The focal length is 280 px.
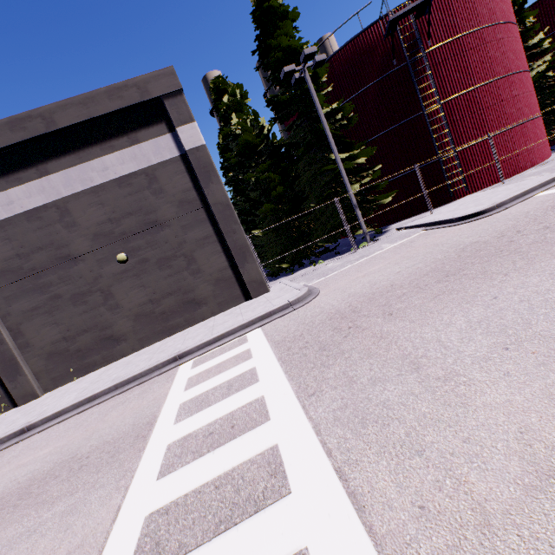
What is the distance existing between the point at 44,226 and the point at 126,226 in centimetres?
323

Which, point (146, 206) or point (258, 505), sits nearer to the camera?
point (258, 505)

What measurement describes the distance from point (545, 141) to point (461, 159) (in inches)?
283

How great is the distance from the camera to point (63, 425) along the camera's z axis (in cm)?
817

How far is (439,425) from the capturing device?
10.0ft

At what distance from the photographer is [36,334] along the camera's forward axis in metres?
12.1

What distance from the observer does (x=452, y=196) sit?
59.7 ft

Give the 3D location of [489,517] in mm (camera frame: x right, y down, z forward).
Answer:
(1625, 1838, 2127)

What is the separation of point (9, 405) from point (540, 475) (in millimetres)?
17411

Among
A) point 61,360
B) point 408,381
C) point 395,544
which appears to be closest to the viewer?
point 395,544

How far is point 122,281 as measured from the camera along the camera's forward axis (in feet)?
41.4

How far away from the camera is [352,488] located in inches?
109

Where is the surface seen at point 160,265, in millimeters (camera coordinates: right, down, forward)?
(-5412, -543, 12875)

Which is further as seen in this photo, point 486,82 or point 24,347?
point 486,82

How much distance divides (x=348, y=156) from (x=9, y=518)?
63.6ft

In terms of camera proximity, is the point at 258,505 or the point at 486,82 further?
the point at 486,82

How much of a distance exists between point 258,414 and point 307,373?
119 centimetres

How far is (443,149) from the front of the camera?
17938 mm

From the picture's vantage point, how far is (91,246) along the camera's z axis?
12.3 meters

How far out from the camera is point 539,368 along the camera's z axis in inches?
127

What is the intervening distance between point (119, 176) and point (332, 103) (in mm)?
15689

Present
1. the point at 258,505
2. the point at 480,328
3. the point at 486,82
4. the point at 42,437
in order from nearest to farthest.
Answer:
the point at 258,505, the point at 480,328, the point at 42,437, the point at 486,82

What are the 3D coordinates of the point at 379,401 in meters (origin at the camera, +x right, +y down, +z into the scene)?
(1.39, 1.69, 3.78)
